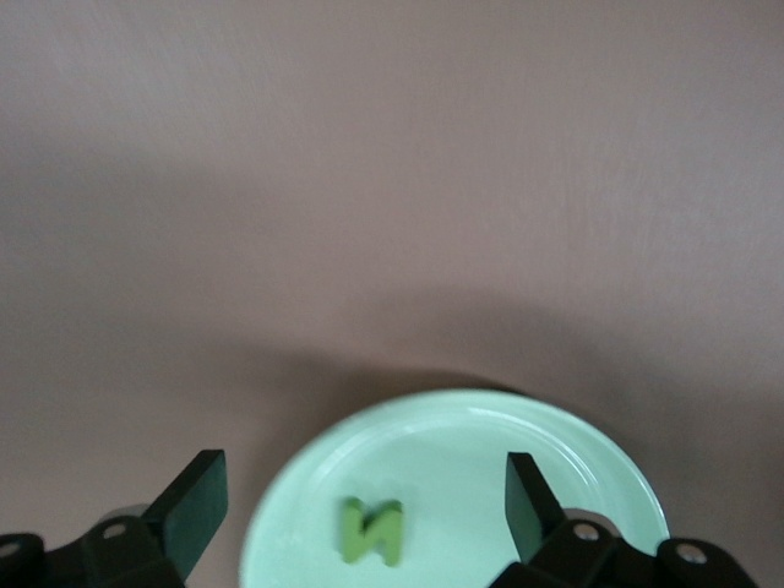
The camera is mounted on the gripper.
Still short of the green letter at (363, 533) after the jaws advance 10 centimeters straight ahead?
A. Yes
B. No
B.

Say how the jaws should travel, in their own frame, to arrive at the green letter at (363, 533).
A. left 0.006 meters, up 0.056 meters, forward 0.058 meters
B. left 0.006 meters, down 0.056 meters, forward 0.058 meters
B.

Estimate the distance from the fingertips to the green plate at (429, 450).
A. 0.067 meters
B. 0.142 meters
A.

